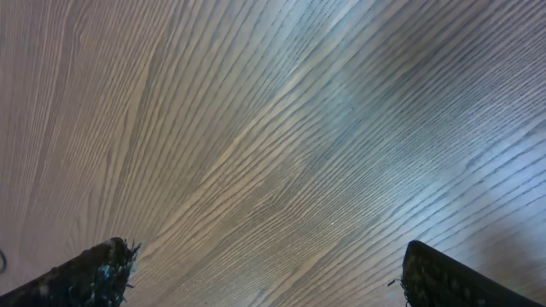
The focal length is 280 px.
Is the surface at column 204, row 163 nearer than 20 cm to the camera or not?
No
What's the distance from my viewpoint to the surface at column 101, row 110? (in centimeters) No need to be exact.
34 cm
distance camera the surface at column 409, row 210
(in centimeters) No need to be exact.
27 cm
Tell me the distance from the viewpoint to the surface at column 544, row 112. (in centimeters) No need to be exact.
21 cm
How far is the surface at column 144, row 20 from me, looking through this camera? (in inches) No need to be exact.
11 in
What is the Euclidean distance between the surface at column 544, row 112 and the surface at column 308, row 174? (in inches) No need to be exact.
8 in
